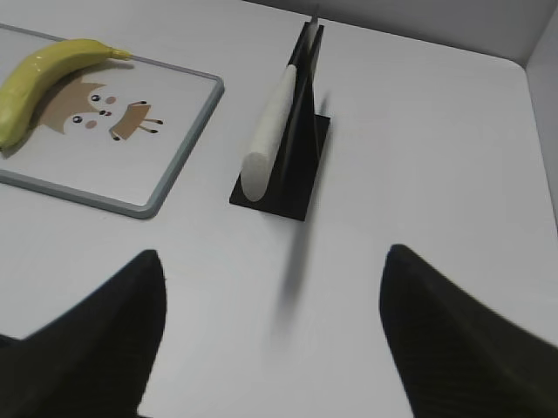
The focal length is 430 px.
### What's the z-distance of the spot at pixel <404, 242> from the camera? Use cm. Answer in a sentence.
In this image, the depth of the spot at pixel <404, 242> is roughly 41.3 centimetres.

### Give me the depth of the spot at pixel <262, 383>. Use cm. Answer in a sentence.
In camera coordinates, the spot at pixel <262, 383> has a depth of 32.3 centimetres.

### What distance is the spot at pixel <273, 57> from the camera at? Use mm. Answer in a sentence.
The camera sees the spot at pixel <273, 57> at a depth of 573 millimetres.

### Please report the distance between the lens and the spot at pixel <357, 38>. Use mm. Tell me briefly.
The depth of the spot at pixel <357, 38> is 620 millimetres.

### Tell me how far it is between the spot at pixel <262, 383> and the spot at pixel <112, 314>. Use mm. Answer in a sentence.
A straight line from the spot at pixel <262, 383> to the spot at pixel <112, 314> would be 267 millimetres long.

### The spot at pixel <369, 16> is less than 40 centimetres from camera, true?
no

